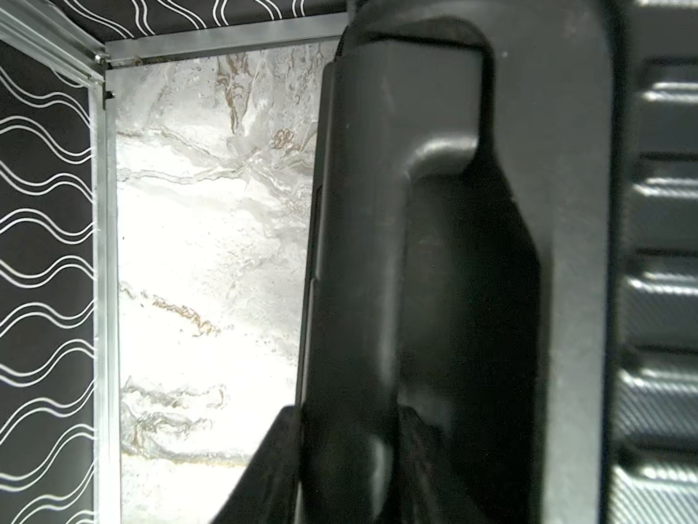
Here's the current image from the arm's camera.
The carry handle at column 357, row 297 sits 8.2 centimetres from the camera.
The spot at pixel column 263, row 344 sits 29.5 centimetres from the camera.
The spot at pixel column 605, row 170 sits 7.6 centimetres from the camera.
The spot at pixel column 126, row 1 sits 29.1 centimetres from the camera.
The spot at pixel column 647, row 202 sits 7.7 centimetres from the camera.
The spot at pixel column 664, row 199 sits 7.7 centimetres from the camera.
